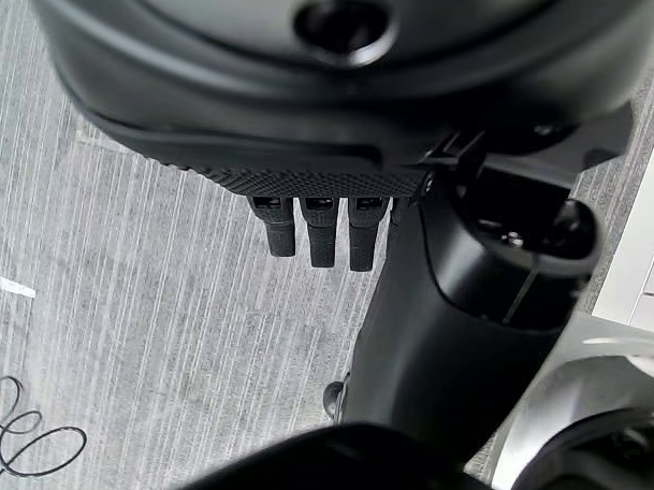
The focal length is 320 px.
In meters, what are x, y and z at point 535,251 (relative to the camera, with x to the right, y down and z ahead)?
(0.038, 0.001, 0.057)

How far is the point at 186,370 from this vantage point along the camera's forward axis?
699 millimetres

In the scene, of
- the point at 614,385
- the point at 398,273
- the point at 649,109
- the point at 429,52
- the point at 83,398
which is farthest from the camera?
the point at 83,398

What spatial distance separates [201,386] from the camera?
694 millimetres

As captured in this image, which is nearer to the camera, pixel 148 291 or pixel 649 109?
pixel 649 109

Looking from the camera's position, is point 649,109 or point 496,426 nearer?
point 496,426

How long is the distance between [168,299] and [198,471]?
0.375 metres

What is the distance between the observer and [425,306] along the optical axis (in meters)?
0.064

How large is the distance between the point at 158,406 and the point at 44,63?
2.446 feet

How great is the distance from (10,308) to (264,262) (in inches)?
24.94

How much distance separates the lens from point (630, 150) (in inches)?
19.39

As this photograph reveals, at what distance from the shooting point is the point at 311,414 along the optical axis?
634mm

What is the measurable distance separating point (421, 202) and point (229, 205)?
24.38 inches

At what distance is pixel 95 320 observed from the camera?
0.734 meters

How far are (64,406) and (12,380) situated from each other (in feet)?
0.514

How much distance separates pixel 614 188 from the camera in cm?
50.0

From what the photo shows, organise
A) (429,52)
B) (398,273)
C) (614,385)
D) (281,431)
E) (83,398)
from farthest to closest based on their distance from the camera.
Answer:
1. (83,398)
2. (281,431)
3. (614,385)
4. (398,273)
5. (429,52)

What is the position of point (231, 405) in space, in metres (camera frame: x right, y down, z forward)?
(-0.196, 0.332, 0.677)

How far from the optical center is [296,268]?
2.053 feet

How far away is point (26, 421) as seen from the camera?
806 mm

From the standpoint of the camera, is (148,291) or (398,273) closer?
(398,273)

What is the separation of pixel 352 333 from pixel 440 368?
0.559m

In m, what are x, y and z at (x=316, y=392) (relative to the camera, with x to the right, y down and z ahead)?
(-0.020, 0.289, 0.630)
